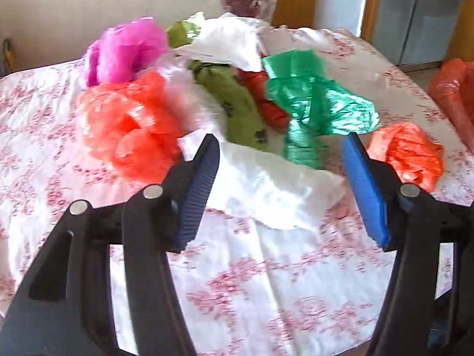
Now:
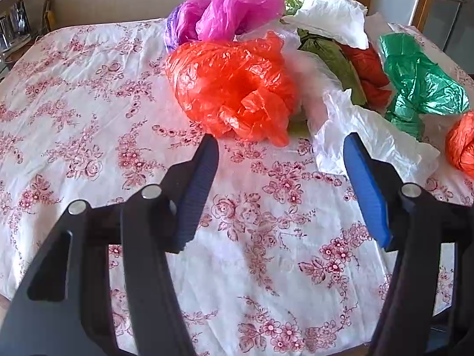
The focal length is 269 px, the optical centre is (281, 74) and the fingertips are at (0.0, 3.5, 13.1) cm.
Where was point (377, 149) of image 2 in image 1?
[248, 186]
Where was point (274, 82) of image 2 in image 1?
[150, 123]
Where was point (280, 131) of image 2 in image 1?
[150, 172]
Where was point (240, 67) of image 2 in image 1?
[123, 110]
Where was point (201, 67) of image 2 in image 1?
[90, 113]
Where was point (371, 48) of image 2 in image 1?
[264, 70]
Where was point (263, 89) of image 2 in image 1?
[140, 131]
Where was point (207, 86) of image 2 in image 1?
[100, 130]
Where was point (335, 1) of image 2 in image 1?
[231, 23]
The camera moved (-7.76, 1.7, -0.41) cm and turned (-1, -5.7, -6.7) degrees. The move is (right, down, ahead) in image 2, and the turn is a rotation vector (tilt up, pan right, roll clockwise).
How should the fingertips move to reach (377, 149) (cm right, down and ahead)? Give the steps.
Match in image 1: (248, 186)
Lens distortion: too large to triangulate
Depth by eye ~ 16.8 cm
Right of the camera ~ 6.5 cm
Down from the camera ~ 5.1 cm
Offset = (right, down, depth) - fingertips = (6.5, 5.1, 16.8) - (0.0, 3.5, 13.1) = (6.5, 1.6, 3.7) cm
Between the fingers? no
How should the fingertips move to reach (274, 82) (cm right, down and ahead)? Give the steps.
Match in image 1: (150, 123)
Lens distortion: too large to triangulate
Depth by eye ~ 19.1 cm
Right of the camera = (x - centre x) * depth / focal length = (274 - 281) * 19.1 / 269 = -0.5 cm
Down from the camera = (y - centre y) * depth / focal length = (82 - 74) * 19.1 / 269 = 0.6 cm
Offset = (right, down, depth) - fingertips = (-0.5, 0.6, 19.1) - (0.0, 3.5, 13.1) = (-0.5, -2.9, 6.0) cm
Between the fingers? no
